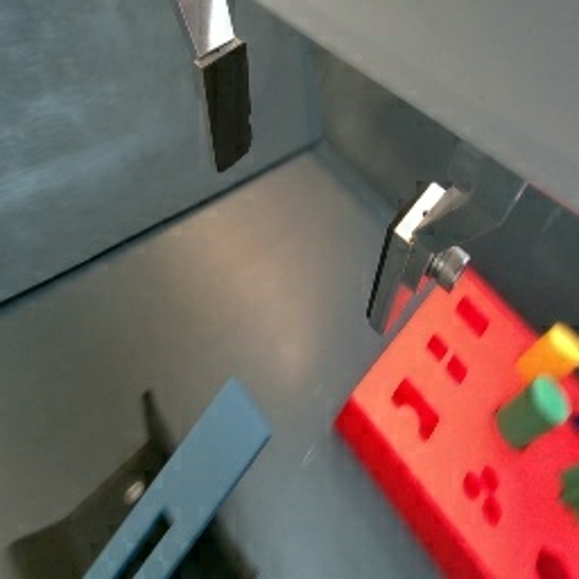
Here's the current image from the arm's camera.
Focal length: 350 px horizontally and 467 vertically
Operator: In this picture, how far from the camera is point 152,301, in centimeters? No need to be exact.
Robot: Roughly 37 centimeters
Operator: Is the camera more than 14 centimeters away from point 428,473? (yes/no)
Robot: Yes
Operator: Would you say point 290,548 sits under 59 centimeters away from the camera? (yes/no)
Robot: Yes
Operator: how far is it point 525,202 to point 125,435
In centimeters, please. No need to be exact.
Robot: Roughly 49 centimeters
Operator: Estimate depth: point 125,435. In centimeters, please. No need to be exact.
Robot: Roughly 30 centimeters
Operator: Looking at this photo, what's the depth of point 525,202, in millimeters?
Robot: Roughly 437 millimeters
